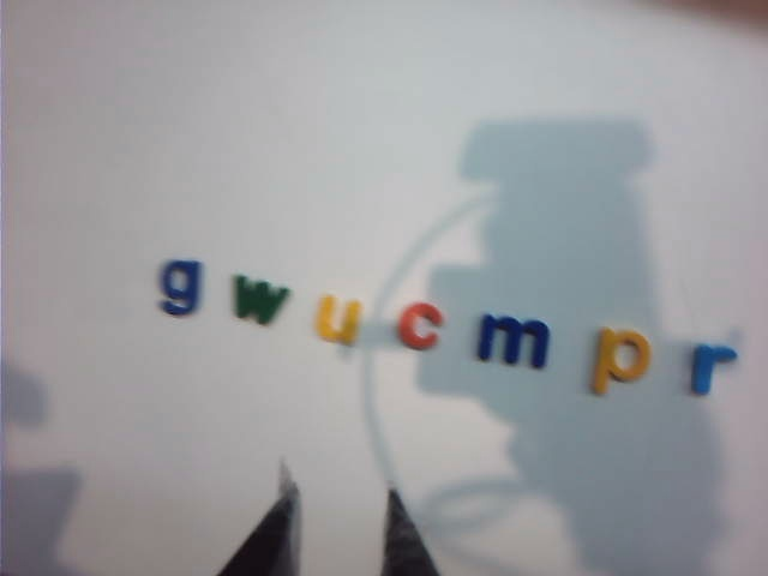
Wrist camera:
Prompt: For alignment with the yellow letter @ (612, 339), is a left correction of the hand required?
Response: No.

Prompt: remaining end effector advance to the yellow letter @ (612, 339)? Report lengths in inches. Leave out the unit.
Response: 6.0

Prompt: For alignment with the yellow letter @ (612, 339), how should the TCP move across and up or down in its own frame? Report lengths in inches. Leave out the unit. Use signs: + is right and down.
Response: (4.4, 3.1)

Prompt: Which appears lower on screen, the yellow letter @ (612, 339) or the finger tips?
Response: The finger tips.

